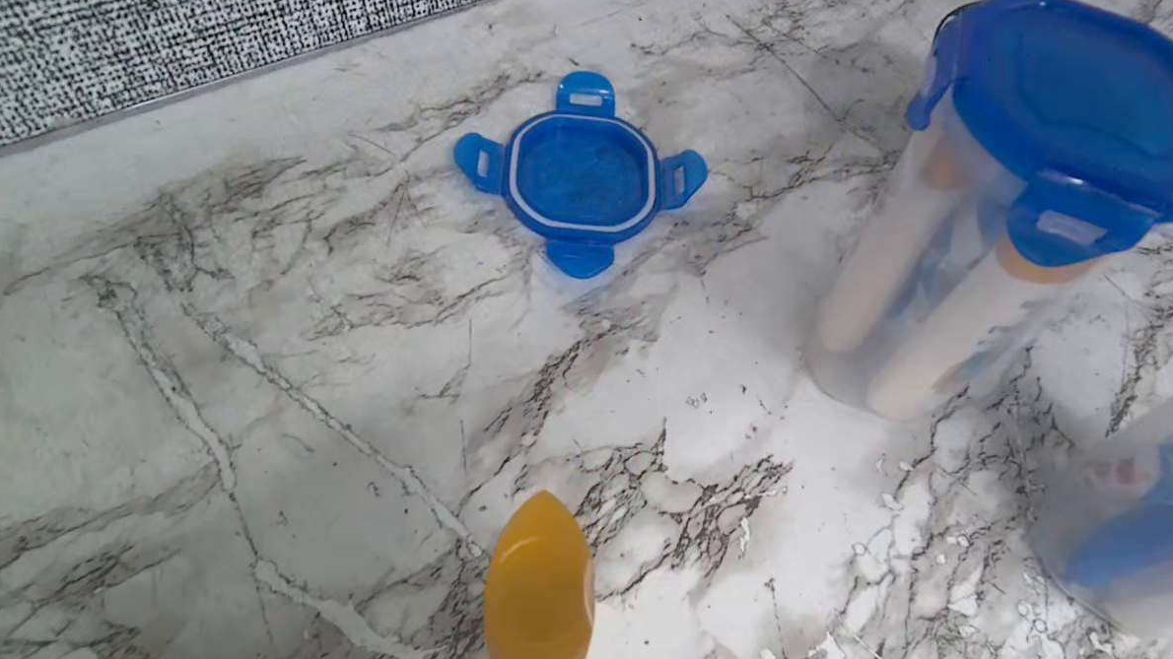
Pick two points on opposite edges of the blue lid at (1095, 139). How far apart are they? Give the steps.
True span ≈ 8.2 cm
Opposite edges: (979, 3), (1166, 222)
Apparent span = √((1166 − 979)² + (222 − 3)²) = 288 px
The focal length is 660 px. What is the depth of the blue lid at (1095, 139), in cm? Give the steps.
Depth = focal length × true span / apparent span = 660 × 8.2 / 288 = 18.8 cm
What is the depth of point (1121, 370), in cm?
33.0
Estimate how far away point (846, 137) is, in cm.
38.1
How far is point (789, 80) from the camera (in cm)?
39.7
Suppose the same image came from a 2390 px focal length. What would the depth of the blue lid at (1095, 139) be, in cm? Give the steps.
Depth = focal length × true span / apparent span = 2390 × 8.2 / 288 = 68.0 cm
